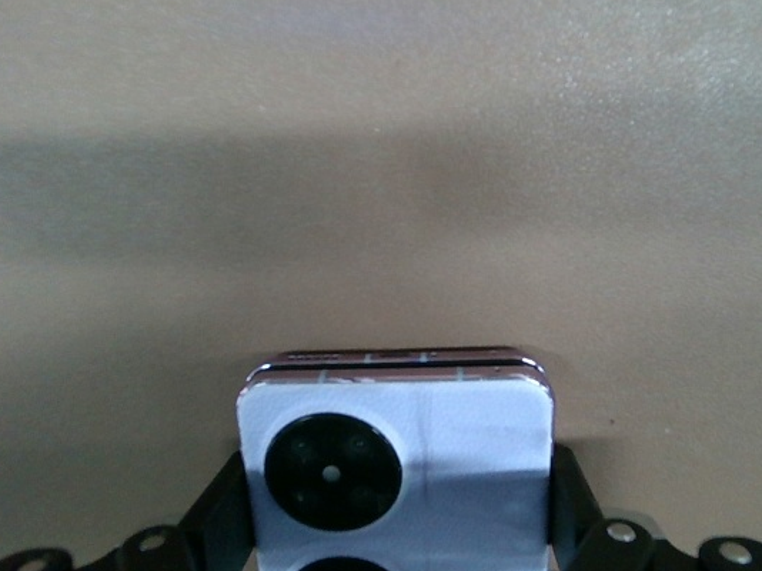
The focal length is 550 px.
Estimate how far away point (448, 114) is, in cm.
12.2
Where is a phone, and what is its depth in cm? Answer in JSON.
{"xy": [400, 464], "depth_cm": 12.6}
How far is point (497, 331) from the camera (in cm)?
13.5
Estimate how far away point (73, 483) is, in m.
0.15
